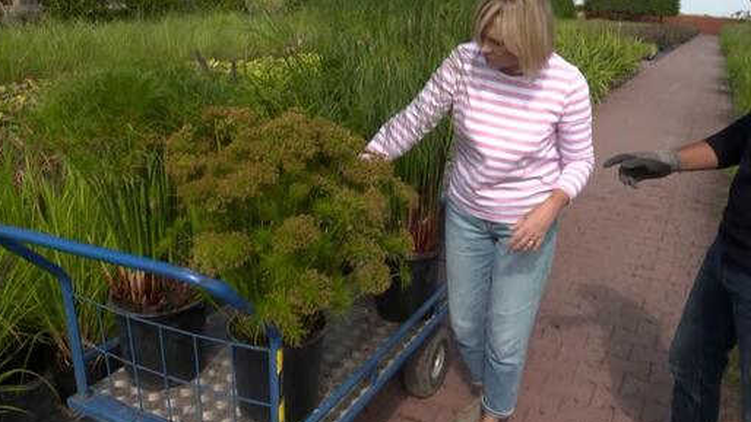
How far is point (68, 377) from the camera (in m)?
2.600
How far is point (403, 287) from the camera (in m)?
2.621
